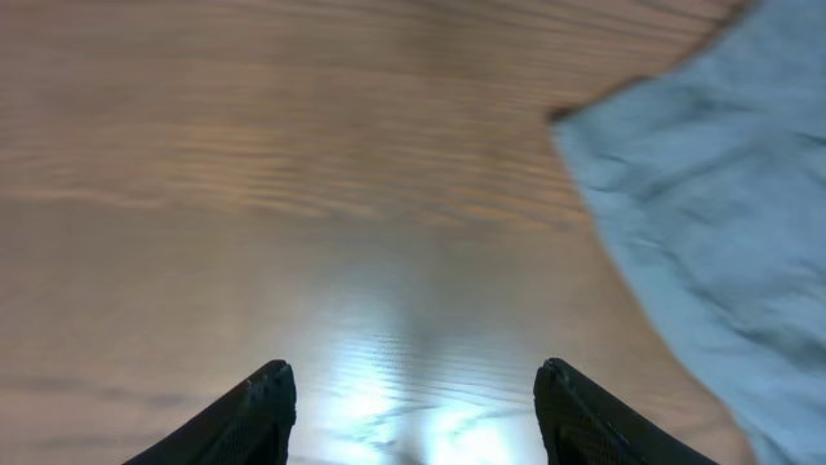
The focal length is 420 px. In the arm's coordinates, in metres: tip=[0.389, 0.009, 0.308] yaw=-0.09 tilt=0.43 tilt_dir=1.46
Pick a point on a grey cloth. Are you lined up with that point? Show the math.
Grey cloth: at (695, 153)
Where the gripper would land: (410, 259)
Offset right in the image ≈ 0.280 m
Offset up in the image ≈ 0.109 m
Image right, in the arm's axes = (cos(yaw), sin(yaw)) = (cos(-0.09), sin(-0.09)) = (0.996, -0.090)
Image up, in the arm's axes = (-sin(yaw), cos(yaw)) = (0.090, 0.996)
Move = offset right × image right + offset up × image up = 0.280 × (0.996, -0.090) + 0.109 × (0.090, 0.996) = (0.289, 0.083) m
New position = tip + move = (0.389, 0.009) + (0.289, 0.083) = (0.678, 0.092) m
Length of the move = √(0.289² + 0.083²) = 0.301 m
Lined up (within 0.02 m)? 0.301 ≥ 0.02, so no
